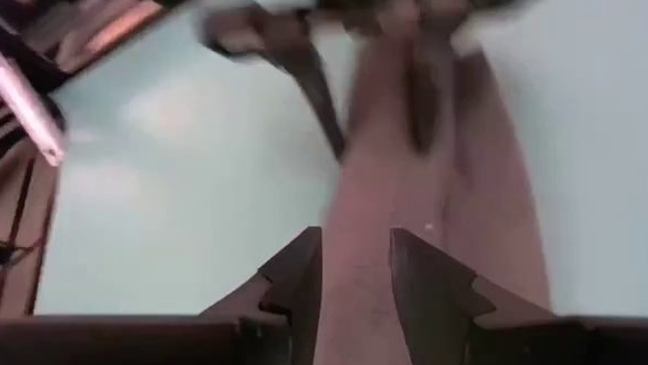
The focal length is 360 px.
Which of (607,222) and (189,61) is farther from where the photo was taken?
(189,61)

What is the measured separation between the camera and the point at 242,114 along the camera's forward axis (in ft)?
1.186

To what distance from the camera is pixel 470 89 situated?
0.270 m

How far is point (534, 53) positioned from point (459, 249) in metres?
0.156

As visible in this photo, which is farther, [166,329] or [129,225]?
[129,225]

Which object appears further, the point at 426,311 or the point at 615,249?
the point at 615,249

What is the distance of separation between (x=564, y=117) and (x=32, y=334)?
0.269 m

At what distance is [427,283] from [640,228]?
0.173 meters

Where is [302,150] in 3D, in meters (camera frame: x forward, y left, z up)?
(0.304, 0.018, 0.027)

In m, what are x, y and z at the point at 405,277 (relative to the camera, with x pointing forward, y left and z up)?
(0.088, -0.020, -0.023)

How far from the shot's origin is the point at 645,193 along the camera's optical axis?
18.7cm

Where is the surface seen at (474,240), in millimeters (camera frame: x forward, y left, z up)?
(220, -91, -36)

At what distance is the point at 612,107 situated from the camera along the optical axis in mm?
217

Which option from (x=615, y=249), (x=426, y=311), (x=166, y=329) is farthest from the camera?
(x=615, y=249)

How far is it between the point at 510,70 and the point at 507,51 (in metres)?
0.020

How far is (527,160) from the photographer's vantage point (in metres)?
0.222

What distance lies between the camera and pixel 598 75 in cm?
23.2

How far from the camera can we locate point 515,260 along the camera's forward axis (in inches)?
8.07

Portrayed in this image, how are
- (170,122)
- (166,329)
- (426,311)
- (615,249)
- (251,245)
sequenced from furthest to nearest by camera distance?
1. (170,122)
2. (251,245)
3. (615,249)
4. (426,311)
5. (166,329)

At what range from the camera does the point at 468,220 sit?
22.8 centimetres

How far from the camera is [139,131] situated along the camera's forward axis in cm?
42.4

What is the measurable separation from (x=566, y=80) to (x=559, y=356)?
25.6 centimetres

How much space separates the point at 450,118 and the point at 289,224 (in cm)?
13.8
